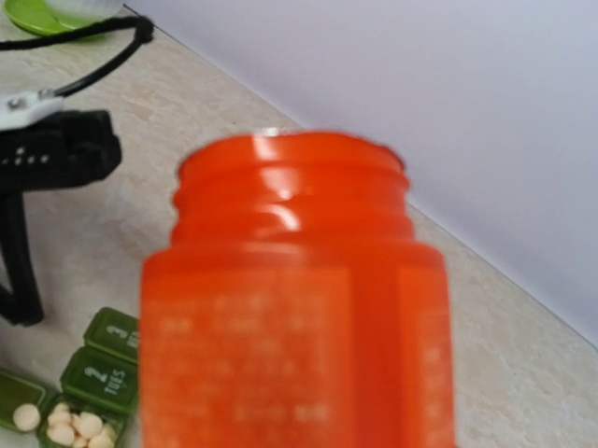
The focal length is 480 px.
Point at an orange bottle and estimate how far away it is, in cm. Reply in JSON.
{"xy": [295, 317], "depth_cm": 5.7}
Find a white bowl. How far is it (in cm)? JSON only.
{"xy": [73, 13], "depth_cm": 54.5}
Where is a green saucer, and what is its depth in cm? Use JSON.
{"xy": [32, 16], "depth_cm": 56.5}
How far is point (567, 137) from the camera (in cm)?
48.1
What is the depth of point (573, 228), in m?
0.506
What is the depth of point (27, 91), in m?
0.440
